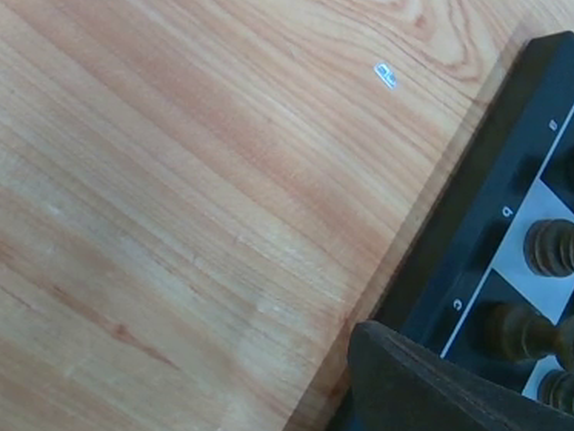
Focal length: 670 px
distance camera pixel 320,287 192 millimeters
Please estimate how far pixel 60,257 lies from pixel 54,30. 55 millimeters
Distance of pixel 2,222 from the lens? 146 millimeters
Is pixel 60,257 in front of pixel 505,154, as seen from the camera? yes
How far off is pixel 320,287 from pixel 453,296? 37 millimeters
